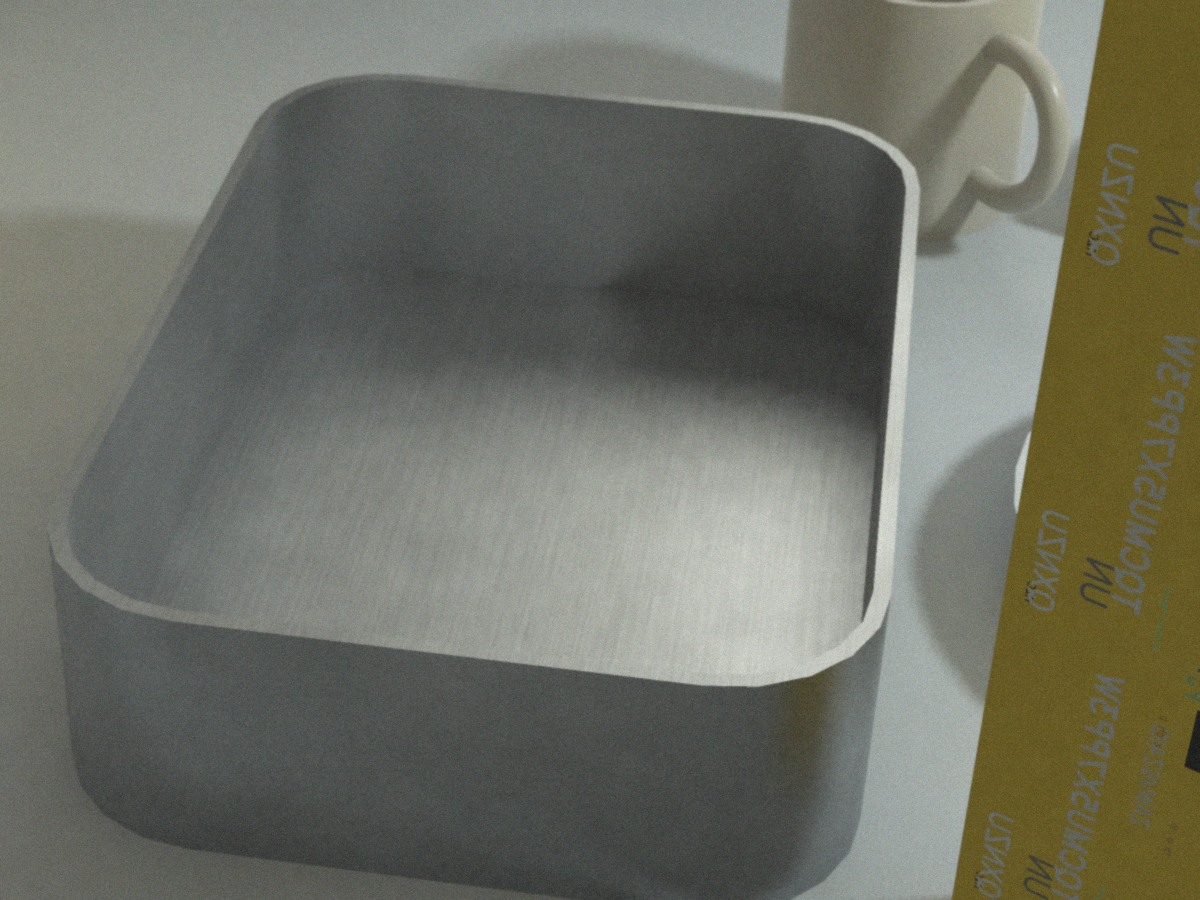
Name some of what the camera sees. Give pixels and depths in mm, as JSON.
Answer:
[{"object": "mug", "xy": [936, 97], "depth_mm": 804}]

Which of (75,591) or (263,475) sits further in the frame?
(263,475)

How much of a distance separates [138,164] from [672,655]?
30.9cm

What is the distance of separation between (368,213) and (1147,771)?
37.9cm

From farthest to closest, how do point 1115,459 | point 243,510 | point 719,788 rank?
1. point 243,510
2. point 719,788
3. point 1115,459

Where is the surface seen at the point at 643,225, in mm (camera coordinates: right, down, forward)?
(14, -70, 783)

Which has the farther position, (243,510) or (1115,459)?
(243,510)

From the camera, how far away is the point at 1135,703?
0.48m

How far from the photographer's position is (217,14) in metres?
0.95

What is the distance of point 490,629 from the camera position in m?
0.66

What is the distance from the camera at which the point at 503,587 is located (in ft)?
2.21

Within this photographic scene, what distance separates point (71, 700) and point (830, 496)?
23.0 centimetres

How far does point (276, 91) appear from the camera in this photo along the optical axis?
904mm

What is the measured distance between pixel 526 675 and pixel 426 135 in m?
0.27

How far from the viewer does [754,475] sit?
0.72 metres

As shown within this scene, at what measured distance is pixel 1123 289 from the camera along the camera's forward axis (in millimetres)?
437

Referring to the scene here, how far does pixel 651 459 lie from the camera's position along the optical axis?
724mm

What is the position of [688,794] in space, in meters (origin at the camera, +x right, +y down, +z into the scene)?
(0.020, 0.077, 0.562)
